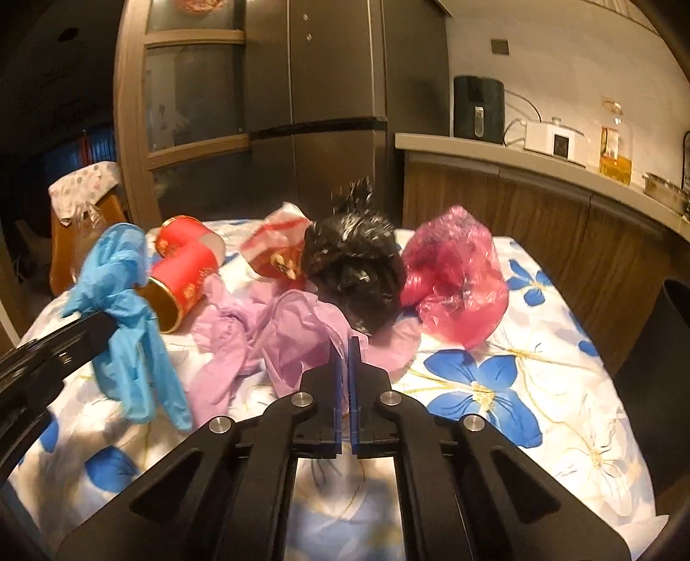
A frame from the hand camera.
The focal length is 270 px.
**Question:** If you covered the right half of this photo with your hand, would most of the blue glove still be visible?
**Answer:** yes

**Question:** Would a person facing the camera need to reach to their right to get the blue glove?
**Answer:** yes

